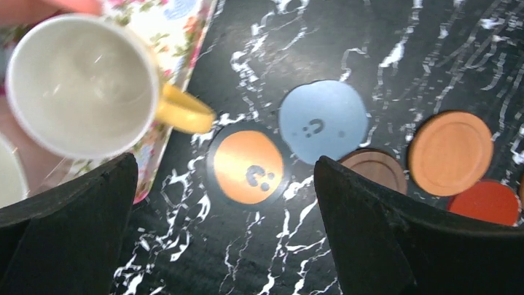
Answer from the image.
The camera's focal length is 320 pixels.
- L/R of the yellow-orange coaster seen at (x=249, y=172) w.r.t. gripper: right
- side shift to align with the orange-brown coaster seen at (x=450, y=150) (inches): right by 9
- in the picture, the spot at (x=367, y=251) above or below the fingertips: below
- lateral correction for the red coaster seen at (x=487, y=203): right
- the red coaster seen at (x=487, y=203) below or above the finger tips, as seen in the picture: below
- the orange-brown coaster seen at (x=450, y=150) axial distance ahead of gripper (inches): 4
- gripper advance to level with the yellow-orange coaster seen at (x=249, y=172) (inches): 3
